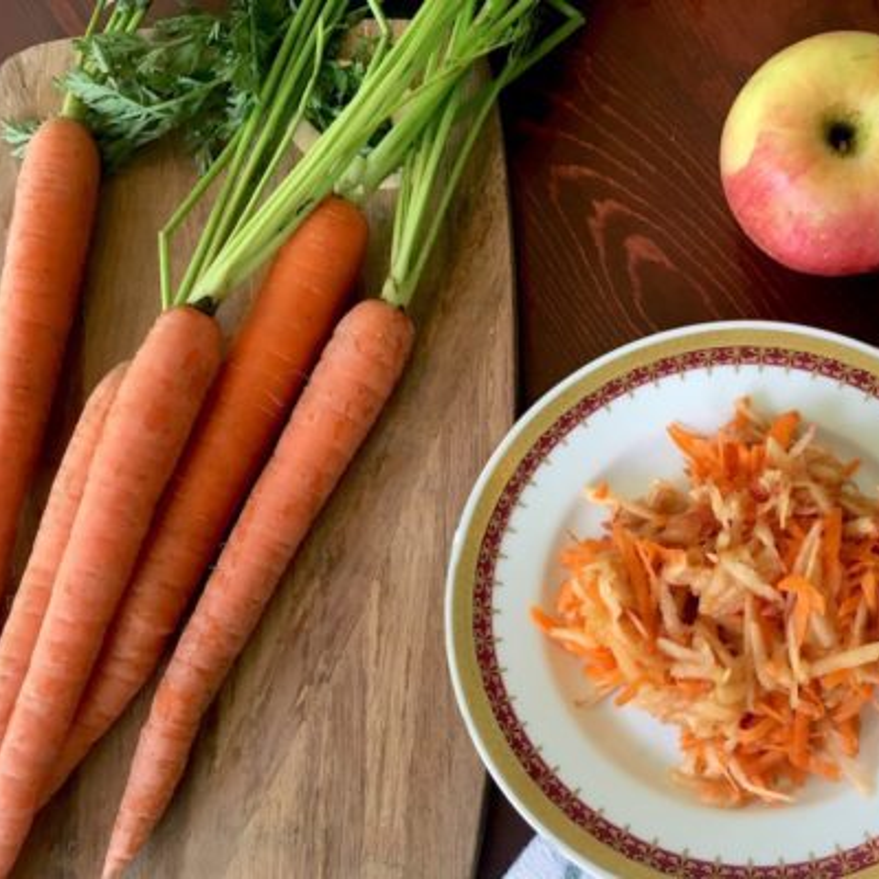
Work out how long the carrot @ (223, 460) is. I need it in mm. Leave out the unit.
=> 205
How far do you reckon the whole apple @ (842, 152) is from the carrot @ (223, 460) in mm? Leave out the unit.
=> 208
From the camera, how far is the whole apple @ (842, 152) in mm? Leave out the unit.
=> 512
